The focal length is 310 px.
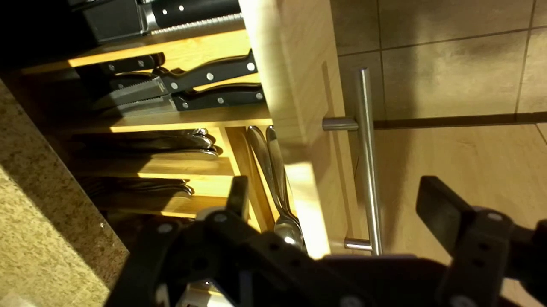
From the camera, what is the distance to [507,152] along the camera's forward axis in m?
0.728

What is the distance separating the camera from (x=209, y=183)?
379 millimetres

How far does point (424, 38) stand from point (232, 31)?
760mm

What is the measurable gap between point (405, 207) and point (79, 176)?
0.622 metres

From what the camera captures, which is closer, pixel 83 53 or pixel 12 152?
pixel 12 152

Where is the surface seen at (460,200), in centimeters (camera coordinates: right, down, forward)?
(7.7, 1.9, 13.0)

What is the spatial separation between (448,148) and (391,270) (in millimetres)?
828

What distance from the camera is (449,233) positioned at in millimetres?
132

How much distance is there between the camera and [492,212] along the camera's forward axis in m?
0.119

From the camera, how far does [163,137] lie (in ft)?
1.135

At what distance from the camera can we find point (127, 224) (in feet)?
1.373

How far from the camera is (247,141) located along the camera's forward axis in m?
0.313

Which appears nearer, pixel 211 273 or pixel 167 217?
pixel 211 273

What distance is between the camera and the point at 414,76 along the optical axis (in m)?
0.883

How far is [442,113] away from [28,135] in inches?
37.90

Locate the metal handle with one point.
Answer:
(370, 161)

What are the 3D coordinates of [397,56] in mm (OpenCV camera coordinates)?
(336, -269, 867)

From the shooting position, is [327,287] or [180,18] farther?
[180,18]
